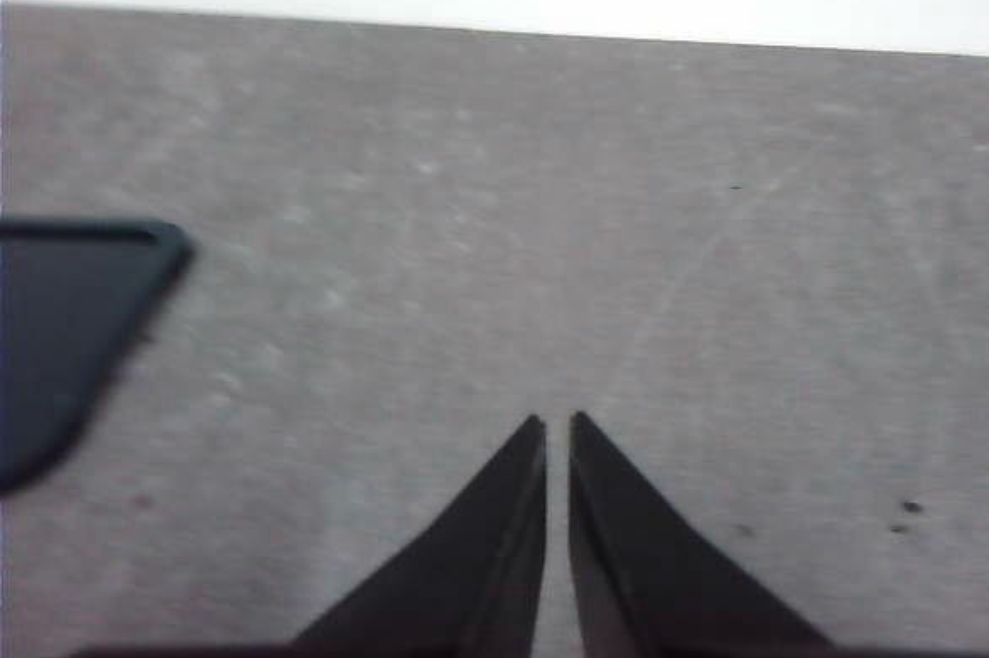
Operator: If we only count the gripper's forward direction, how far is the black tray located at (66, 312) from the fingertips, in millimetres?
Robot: Approximately 186 millimetres.
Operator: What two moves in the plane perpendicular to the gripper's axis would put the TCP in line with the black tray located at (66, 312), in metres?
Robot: Left by 0.204 metres, down by 0.065 metres.
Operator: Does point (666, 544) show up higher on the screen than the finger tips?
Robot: No.
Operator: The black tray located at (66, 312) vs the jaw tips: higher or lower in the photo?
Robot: Higher.
